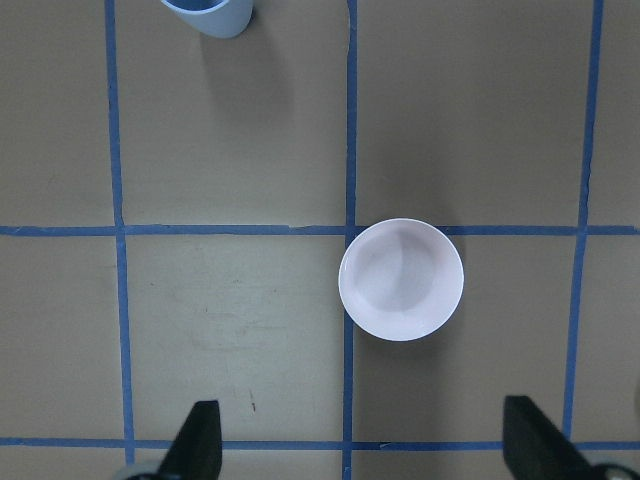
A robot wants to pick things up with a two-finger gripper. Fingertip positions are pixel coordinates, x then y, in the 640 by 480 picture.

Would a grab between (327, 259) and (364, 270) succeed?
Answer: Yes

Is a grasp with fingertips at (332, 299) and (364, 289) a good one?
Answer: Yes

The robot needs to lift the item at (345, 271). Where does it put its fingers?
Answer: [[409, 280], [466, 313]]

